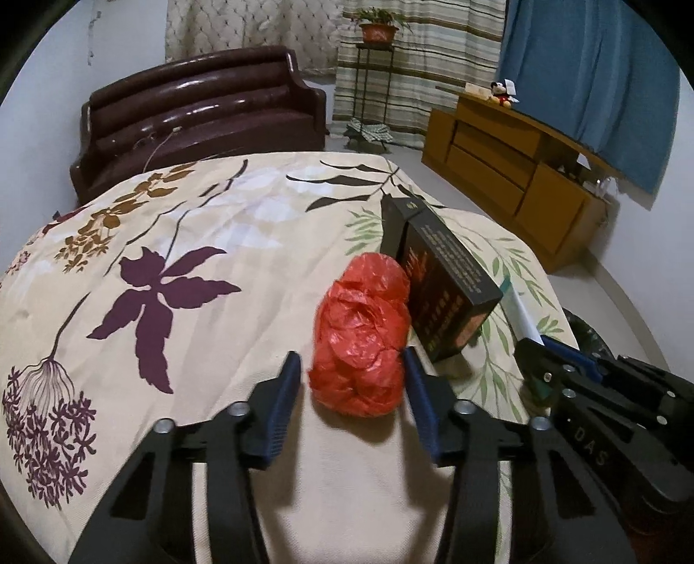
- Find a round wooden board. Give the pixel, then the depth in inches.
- I can't find the round wooden board in this picture.
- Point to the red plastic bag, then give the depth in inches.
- (362,339), 4.2 inches
